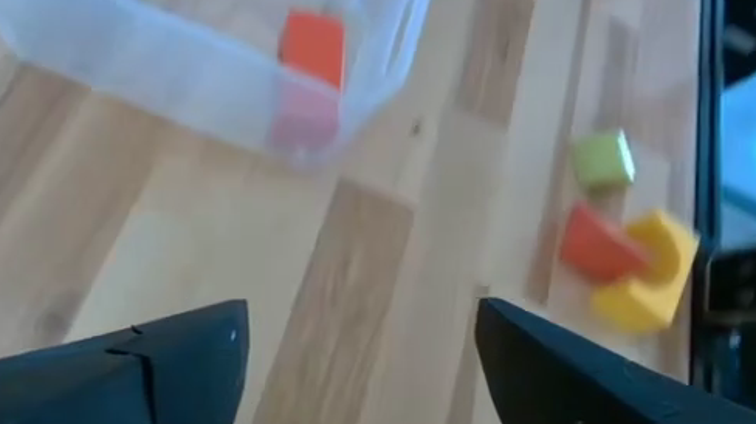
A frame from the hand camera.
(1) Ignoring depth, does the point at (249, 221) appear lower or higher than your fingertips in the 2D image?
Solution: higher
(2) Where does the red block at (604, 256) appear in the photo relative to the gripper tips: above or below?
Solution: above
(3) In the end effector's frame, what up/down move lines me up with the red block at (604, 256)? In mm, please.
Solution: down 48
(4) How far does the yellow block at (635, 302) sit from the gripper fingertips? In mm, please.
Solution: 221
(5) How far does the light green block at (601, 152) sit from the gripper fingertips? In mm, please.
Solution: 267
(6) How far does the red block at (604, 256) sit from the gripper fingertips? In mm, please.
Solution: 218
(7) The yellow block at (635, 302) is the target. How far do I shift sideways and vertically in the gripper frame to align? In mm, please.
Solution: right 157; down 68
